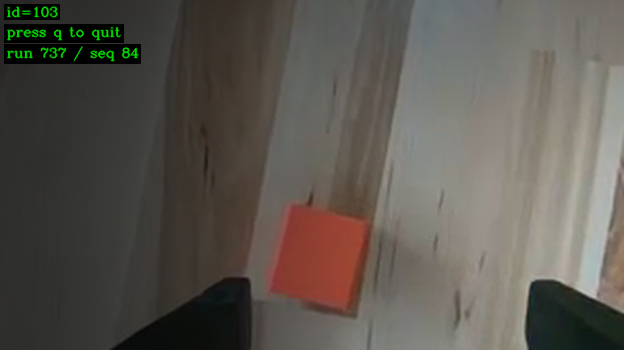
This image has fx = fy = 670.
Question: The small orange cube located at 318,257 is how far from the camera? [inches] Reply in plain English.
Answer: In camera coordinates, the small orange cube located at 318,257 has a depth of 8.9 inches.

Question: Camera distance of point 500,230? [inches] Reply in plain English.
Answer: The photo places point 500,230 at a depth of 9.9 inches.

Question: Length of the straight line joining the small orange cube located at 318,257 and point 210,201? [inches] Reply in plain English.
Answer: The straight-line distance between the small orange cube located at 318,257 and point 210,201 is 2.1 inches.

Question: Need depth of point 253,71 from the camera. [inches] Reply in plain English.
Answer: In this image, the depth of point 253,71 is roughly 10.2 inches.

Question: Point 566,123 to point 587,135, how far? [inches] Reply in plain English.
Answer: Point 587,135 lies at a distance from point 566,123 of about 0.4 inches.

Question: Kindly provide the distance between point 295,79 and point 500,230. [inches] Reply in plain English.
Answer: In the real scene, point 295,79 and point 500,230 are separated by 3.8 inches, point to point.

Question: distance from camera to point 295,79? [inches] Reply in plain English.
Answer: Point 295,79 has a depth from the camera of 10.2 inches.

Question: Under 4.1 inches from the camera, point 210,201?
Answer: Nope

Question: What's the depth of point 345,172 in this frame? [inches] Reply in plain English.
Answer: The scene depth at point 345,172 is 10.1 inches.

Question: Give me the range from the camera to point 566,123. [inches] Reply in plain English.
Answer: As far as I can tell, point 566,123 is 10.0 inches from the camera.

